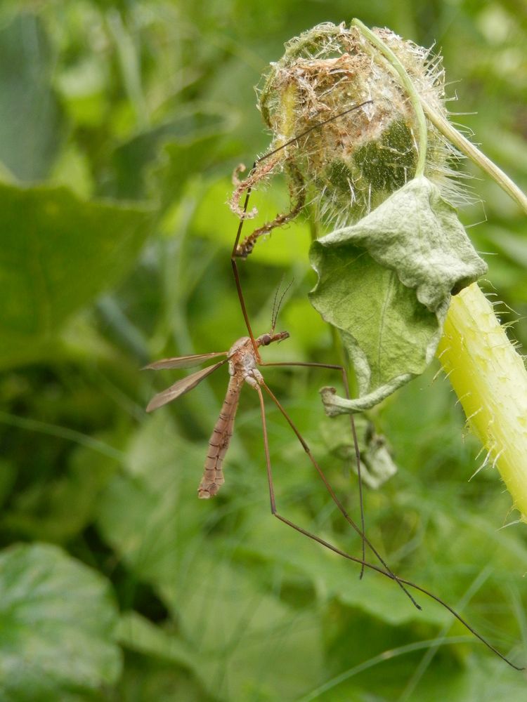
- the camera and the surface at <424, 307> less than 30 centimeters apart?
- yes
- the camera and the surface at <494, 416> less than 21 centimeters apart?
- yes
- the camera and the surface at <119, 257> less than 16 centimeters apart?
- no
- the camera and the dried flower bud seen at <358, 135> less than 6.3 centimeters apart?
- no
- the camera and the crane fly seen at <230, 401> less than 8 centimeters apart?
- no
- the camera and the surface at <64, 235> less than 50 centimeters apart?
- yes
